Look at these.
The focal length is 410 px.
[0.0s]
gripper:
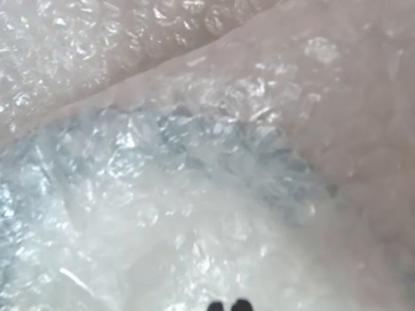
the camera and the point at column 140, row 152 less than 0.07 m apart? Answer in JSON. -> {"value": false}
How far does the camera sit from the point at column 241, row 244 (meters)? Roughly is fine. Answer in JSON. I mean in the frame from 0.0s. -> {"value_m": 0.14}
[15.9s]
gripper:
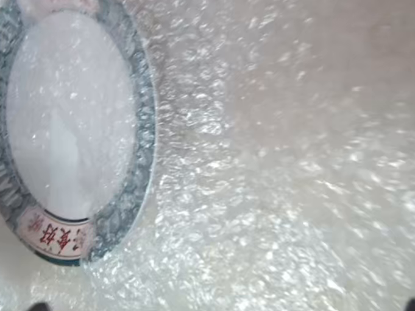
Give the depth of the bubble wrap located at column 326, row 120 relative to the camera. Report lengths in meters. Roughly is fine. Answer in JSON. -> {"value_m": 0.20}
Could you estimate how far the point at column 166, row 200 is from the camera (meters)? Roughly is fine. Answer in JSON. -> {"value_m": 0.26}
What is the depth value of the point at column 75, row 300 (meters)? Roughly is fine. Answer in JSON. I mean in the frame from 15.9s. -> {"value_m": 0.31}
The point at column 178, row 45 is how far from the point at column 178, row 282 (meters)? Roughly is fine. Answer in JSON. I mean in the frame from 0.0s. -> {"value_m": 0.08}
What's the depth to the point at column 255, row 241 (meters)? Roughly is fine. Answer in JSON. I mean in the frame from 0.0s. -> {"value_m": 0.14}
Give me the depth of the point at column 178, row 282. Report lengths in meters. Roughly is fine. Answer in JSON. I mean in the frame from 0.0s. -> {"value_m": 0.15}
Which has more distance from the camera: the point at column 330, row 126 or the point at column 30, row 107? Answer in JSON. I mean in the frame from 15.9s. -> {"value": "point at column 30, row 107"}
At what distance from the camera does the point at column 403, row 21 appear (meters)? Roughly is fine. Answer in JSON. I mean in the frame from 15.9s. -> {"value_m": 0.18}
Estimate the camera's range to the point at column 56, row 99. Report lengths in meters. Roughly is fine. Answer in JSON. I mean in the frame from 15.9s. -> {"value_m": 0.30}
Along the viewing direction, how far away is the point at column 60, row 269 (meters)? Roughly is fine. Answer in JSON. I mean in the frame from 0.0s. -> {"value_m": 0.16}
